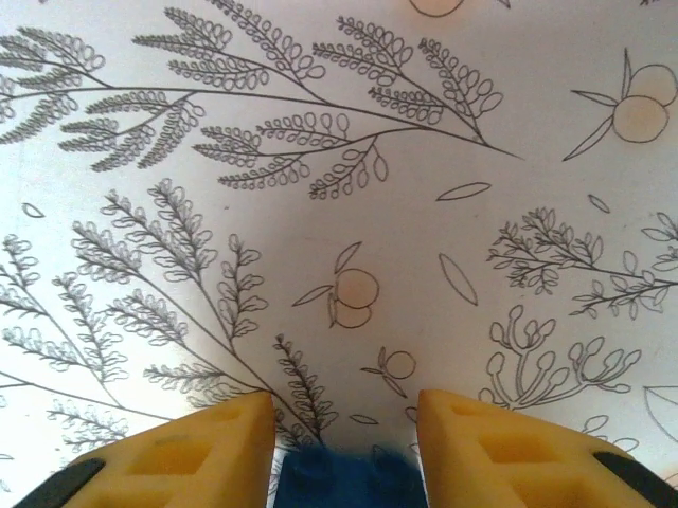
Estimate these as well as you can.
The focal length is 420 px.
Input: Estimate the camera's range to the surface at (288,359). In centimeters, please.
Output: 9.2 centimeters.
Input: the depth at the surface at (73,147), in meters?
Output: 0.082 meters.
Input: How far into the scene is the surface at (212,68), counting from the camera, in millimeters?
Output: 79 millimeters.
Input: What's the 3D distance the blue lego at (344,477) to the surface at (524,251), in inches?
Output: 2.5 inches.
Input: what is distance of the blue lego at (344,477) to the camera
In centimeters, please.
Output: 9.4 centimeters.
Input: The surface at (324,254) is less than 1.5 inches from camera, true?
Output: No.
